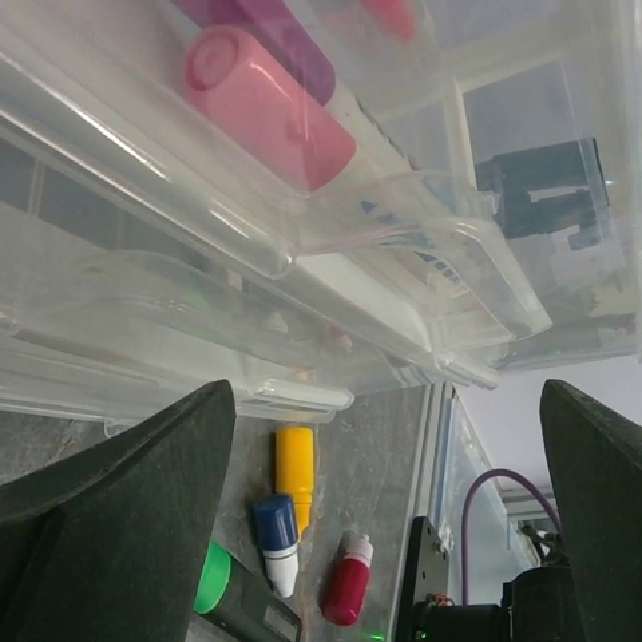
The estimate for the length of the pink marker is 1 in.
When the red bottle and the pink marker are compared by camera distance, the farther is the red bottle.
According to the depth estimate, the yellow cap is 12 in from the camera.
